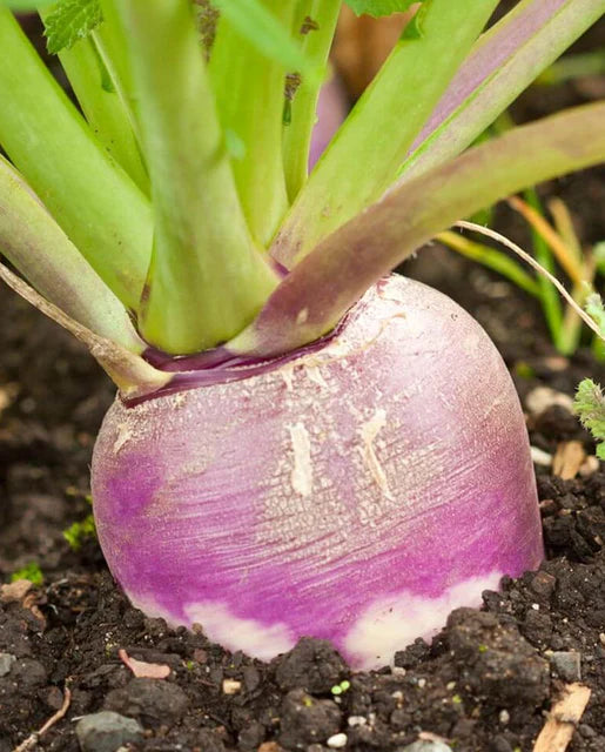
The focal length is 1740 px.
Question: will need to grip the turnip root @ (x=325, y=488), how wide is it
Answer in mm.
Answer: 95 millimeters wide.

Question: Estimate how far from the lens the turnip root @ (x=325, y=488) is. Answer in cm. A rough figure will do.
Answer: That's 37 centimeters.

